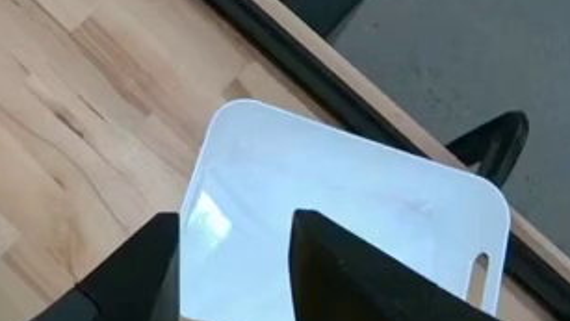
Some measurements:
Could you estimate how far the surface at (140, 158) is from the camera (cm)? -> 43cm
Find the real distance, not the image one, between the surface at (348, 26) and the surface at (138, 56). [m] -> 1.05m
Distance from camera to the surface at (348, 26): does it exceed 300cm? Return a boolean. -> false
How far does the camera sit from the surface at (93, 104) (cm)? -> 43cm
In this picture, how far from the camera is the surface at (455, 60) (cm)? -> 148cm
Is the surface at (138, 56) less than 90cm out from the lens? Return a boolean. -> true
